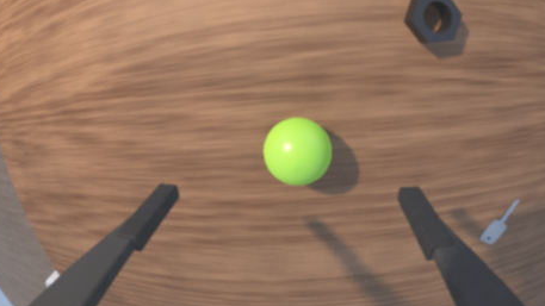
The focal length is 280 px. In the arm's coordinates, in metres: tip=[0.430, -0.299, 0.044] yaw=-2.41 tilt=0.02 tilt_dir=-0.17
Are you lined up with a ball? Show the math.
Ball: pixel (297, 151)
Where the gripper would land: (292, 154)
Offset right in the image ≈ 0.003 m
Offset up in the image ≈ 0.002 m
Image right, in the arm's axes = (cos(yaw), sin(yaw)) = (cos(-2.41), sin(-2.41)) = (-0.744, -0.668)
Image up, in the arm's axes = (-sin(yaw), cos(yaw)) = (0.668, -0.744)
Move = offset right · image right + offset up · image up = 0.003 · (-0.744, -0.668) + 0.002 · (0.668, -0.744) = (-0.001, -0.003) m
New position = tip + move = (0.430, -0.299) + (-0.001, -0.003) = (0.429, -0.302) m
Length of the move = √((-0.001)² + (-0.003)²) = 0.003 m
Lined up (within 0.02 m)? 0.003 < 0.02, so yes
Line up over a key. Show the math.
Key: pixel (496, 225)
Where the gripper would land: (292, 154)
Offset right in the image ≈ 0.189 m
Offset up in the image ≈ -0.096 m
Image right, in the arm's axes = (cos(yaw), sin(yaw)) = (cos(-2.41), sin(-2.41)) = (-0.744, -0.668)
Image up, in the arm's axes = (-sin(yaw), cos(yaw)) = (0.668, -0.744)
Move = offset right · image right + offset up · image up = 0.189 · (-0.744, -0.668) + (-0.096) · (0.668, -0.744) = (-0.205, -0.055) m
New position = tip + move = (0.430, -0.299) + (-0.205, -0.055) = (0.225, -0.354) m
Length of the move = √((-0.205)² + (-0.055)²) = 0.212 m
Lined up already (within 0.02 m)? 0.212 ≥ 0.02, so no
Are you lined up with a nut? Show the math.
Nut: pixel (444, 11)
Where the gripper would land: (292, 154)
Offset right in the image ≈ 0.099 m
Offset up in the image ≈ 0.086 m
Image right, in the arm's axes = (cos(yaw), sin(yaw)) = (cos(-2.41), sin(-2.41)) = (-0.744, -0.668)
Image up, in the arm's axes = (-sin(yaw), cos(yaw)) = (0.668, -0.744)
Move = offset right · image right + offset up · image up = 0.099 · (-0.744, -0.668) + 0.086 · (0.668, -0.744) = (-0.016, -0.130) m
New position = tip + move = (0.430, -0.299) + (-0.016, -0.130) = (0.414, -0.429) m
Length of the move = √((-0.016)² + (-0.130)²) = 0.131 m
Lined up (within 0.02 m)? 0.131 ≥ 0.02, so no
